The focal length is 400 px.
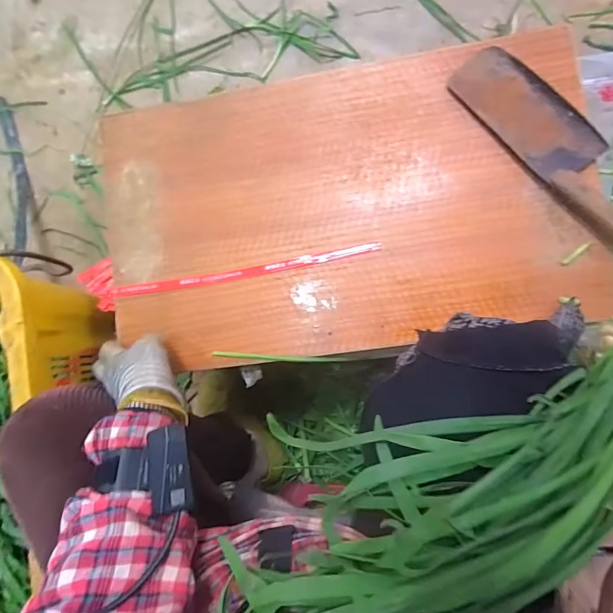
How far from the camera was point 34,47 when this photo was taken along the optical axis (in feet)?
3.213

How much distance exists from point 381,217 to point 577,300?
24.2cm

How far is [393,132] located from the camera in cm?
48.9

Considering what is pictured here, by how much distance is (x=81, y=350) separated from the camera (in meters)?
0.629

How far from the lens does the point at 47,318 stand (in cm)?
56.3

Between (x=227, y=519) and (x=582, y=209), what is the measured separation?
1.767 ft

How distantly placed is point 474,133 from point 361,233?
181 mm

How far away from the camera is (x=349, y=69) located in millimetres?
506

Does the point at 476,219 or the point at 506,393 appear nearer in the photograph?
the point at 506,393

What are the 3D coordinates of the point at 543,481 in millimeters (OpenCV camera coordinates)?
(170, 125, 271)

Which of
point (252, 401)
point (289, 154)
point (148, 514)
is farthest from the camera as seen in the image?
point (252, 401)

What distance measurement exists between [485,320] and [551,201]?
0.194 m

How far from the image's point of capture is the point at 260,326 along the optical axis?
510 millimetres

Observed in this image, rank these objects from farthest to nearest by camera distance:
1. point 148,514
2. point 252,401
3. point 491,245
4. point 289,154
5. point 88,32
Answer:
point 88,32, point 252,401, point 289,154, point 491,245, point 148,514

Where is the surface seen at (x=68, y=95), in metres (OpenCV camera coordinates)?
(-0.517, -0.467, 0.953)

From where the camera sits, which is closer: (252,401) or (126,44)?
(252,401)

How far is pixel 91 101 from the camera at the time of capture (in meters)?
0.953

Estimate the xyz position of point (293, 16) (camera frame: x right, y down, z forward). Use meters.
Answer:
(-0.021, -0.601, 0.847)

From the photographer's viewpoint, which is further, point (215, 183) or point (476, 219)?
point (215, 183)

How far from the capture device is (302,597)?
0.782ft

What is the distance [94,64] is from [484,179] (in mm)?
902

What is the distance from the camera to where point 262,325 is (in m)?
0.510

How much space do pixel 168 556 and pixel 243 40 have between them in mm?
935
